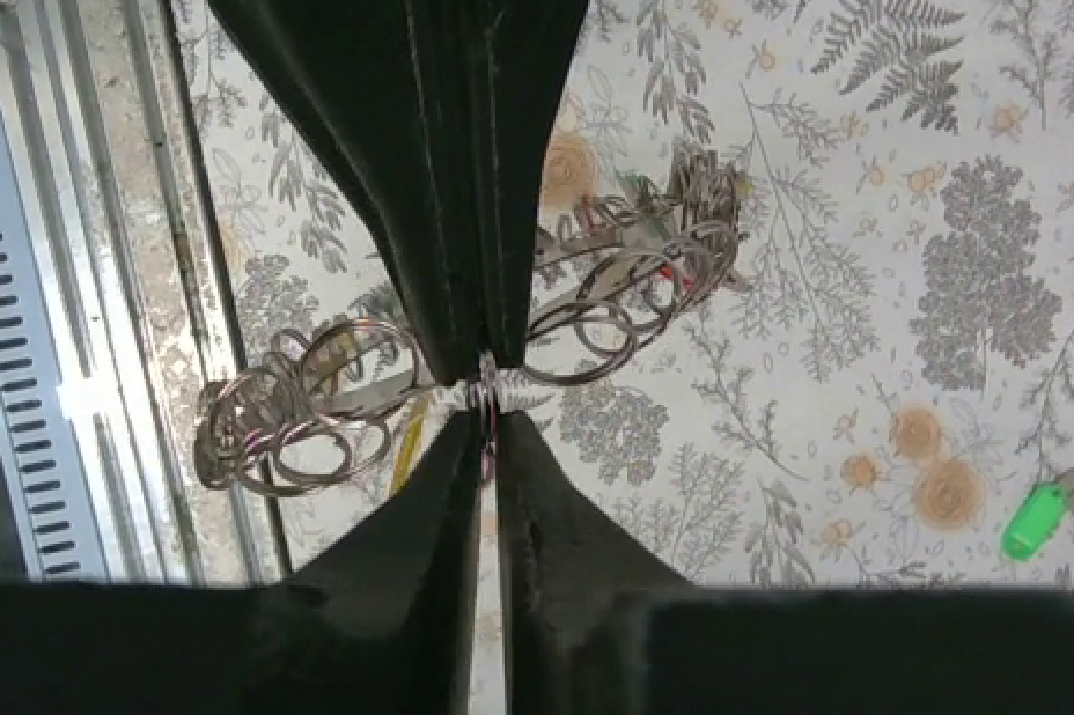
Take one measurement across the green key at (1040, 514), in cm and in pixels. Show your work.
Actual size: about 5.1 cm
Endpoints: (1012, 556), (1061, 483)
Apparent size = sqrt((1061 - 1012)^2 + (556 - 483)^2) = 88 px
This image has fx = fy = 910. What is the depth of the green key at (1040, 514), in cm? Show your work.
Depth = focal length * actual size / apparent size = 910 * 5.1 / 88 = 52.7 cm
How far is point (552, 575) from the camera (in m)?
0.078
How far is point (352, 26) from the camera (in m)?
0.097
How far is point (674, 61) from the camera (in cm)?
48.3
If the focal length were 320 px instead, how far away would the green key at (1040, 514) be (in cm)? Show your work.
Depth = focal length * actual size / apparent size = 320 * 5.1 / 88 = 18.5 cm
